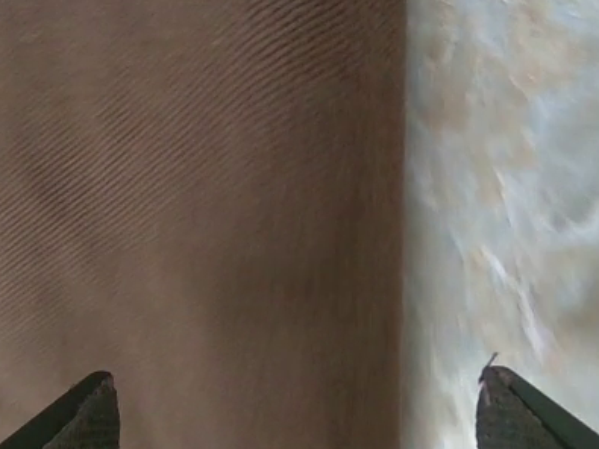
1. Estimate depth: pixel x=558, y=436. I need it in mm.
approx. 71 millimetres
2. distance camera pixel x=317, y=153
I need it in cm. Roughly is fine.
approx. 12 centimetres
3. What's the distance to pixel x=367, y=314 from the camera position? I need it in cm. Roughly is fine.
approx. 12 centimetres
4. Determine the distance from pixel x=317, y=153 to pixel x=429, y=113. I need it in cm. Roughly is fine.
approx. 2 centimetres
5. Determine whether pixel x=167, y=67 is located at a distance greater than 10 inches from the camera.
no
